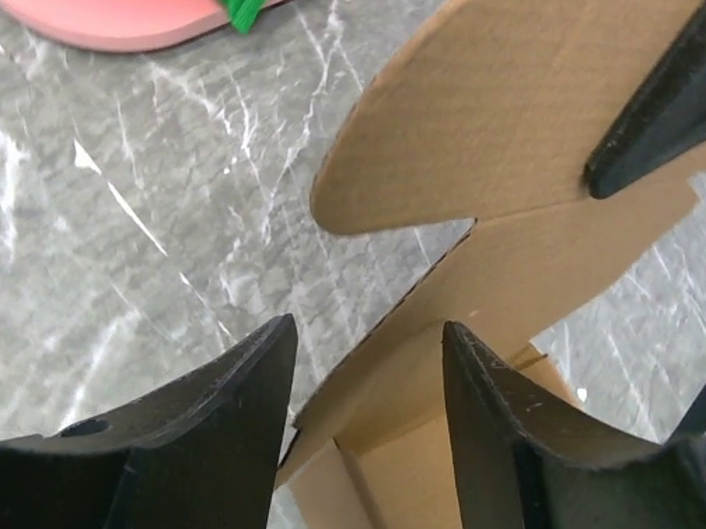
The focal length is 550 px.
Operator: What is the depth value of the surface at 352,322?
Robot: 374 mm
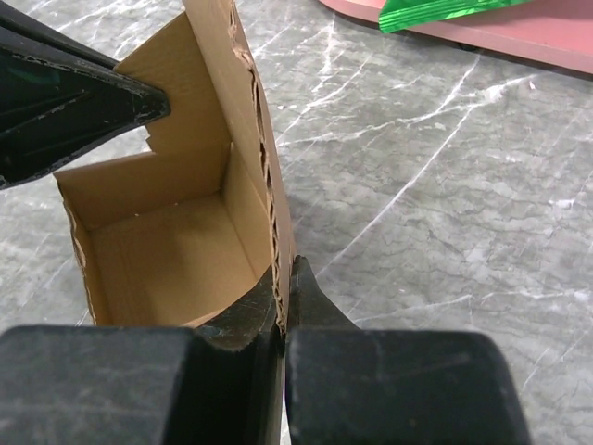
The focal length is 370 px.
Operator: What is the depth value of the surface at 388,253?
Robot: 264 mm
